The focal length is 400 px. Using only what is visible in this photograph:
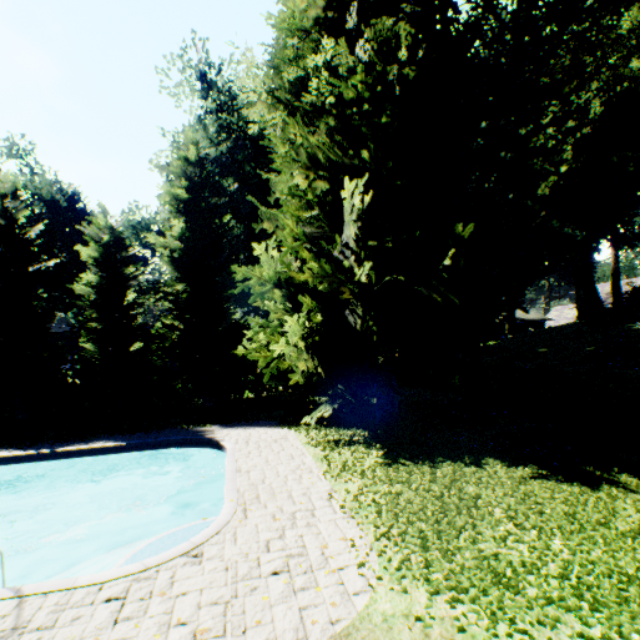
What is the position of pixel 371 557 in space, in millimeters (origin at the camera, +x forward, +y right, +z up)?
(6561, 855, -4022)

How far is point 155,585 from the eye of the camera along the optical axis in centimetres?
594

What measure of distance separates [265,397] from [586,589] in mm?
22425

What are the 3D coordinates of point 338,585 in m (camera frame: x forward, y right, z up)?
(5.80, 0.27, -4.02)

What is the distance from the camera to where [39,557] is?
1107cm

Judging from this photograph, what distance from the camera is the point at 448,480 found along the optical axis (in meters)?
9.77

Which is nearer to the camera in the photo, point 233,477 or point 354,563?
point 354,563

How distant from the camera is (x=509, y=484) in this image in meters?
9.34

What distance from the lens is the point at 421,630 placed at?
4855 millimetres

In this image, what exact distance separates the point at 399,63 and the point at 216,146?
1840cm

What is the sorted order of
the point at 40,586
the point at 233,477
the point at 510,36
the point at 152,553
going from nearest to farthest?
the point at 40,586 → the point at 152,553 → the point at 233,477 → the point at 510,36

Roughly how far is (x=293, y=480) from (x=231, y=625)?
17.6 feet

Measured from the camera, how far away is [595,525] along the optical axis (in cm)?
731

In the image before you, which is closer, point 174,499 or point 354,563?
point 354,563

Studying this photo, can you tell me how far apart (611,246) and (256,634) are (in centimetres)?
4150

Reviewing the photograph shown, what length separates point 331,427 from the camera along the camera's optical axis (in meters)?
16.4

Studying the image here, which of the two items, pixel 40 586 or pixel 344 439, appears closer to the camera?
pixel 40 586

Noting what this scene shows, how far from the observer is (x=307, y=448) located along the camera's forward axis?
13466 millimetres

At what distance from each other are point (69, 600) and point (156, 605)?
143 centimetres

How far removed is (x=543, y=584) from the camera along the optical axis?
571 centimetres

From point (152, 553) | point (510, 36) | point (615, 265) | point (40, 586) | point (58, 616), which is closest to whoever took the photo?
point (58, 616)

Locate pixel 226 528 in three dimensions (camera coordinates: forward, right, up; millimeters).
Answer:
(7790, -1912, -4253)

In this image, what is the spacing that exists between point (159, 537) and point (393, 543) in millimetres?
4671
